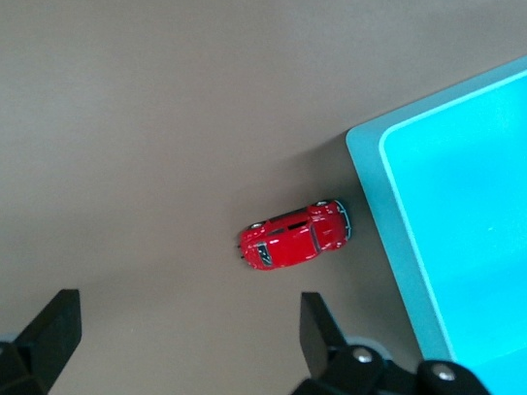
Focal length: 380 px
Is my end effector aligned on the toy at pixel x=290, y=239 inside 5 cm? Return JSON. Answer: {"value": false}
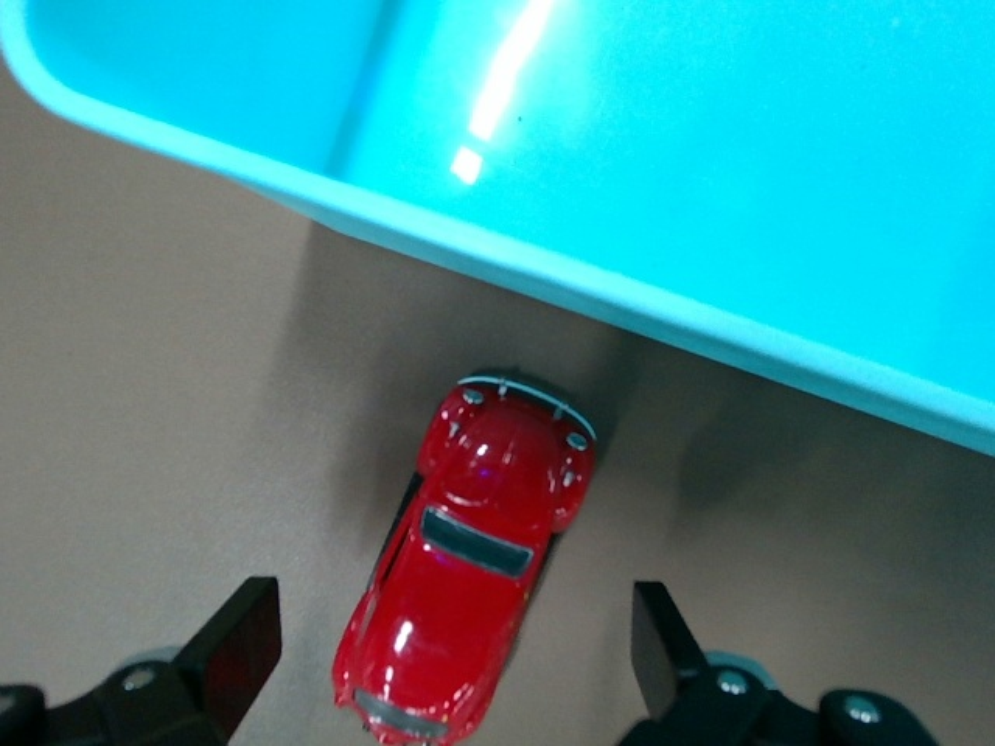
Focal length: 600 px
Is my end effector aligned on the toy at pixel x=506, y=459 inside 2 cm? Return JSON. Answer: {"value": false}
